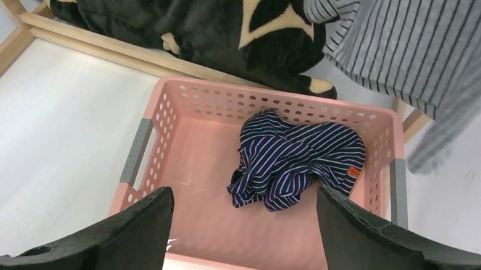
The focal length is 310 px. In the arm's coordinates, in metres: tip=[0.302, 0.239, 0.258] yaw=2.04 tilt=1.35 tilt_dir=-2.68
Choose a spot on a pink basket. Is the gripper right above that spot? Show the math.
Pink basket: pixel (247, 239)
Where the gripper would land: (240, 264)
Gap right in the picture ≈ 0.010 m
Gap up in the picture ≈ 0.030 m
Picture right, in the arm's axes = (cos(yaw), sin(yaw)) = (cos(2.04), sin(2.04)) = (-0.452, 0.892)
Picture up, in the arm's axes = (-sin(yaw), cos(yaw)) = (-0.892, -0.452)
Move = gap right × picture right + gap up × picture up = 0.010 × (-0.452, 0.892) + 0.030 × (-0.892, -0.452) = (-0.031, -0.005) m
New position = tip + move = (0.302, 0.239) + (-0.031, -0.005) = (0.271, 0.234) m
Distance to move = √((-0.031)² + (-0.005)²) = 0.031 m
Lined up (within 0.02 m)? 0.031 ≥ 0.02, so no
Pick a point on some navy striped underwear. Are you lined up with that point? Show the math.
Navy striped underwear: pixel (294, 155)
Where the gripper would land: (240, 264)
Gap right in the picture ≈ 0.061 m
Gap up in the picture ≈ 0.109 m
Picture right, in the arm's axes = (cos(yaw), sin(yaw)) = (cos(2.04), sin(2.04)) = (-0.452, 0.892)
Picture up, in the arm's axes = (-sin(yaw), cos(yaw)) = (-0.892, -0.452)
Move = gap right × picture right + gap up × picture up = 0.061 × (-0.452, 0.892) + 0.109 × (-0.892, -0.452) = (-0.125, 0.005) m
New position = tip + move = (0.302, 0.239) + (-0.125, 0.005) = (0.177, 0.244) m
Distance to move = √((-0.125)² + 0.005²) = 0.125 m
Lined up (within 0.02 m)? 0.125 ≥ 0.02, so no
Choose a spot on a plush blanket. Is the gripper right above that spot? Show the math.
Plush blanket: pixel (234, 27)
Where the gripper would land: (240, 264)
Gap right in the picture ≈ -0.009 m
Gap up in the picture ≈ 0.240 m
Picture right, in the arm's axes = (cos(yaw), sin(yaw)) = (cos(2.04), sin(2.04)) = (-0.452, 0.892)
Picture up, in the arm's axes = (-sin(yaw), cos(yaw)) = (-0.892, -0.452)
Move = gap right × picture right + gap up × picture up = -0.009 × (-0.452, 0.892) + 0.240 × (-0.892, -0.452) = (-0.210, -0.117) m
New position = tip + move = (0.302, 0.239) + (-0.210, -0.117) = (0.092, 0.122) m
Distance to move = √((-0.210)² + (-0.117)²) = 0.240 m
Lined up (within 0.02 m)? 0.240 ≥ 0.02, so no
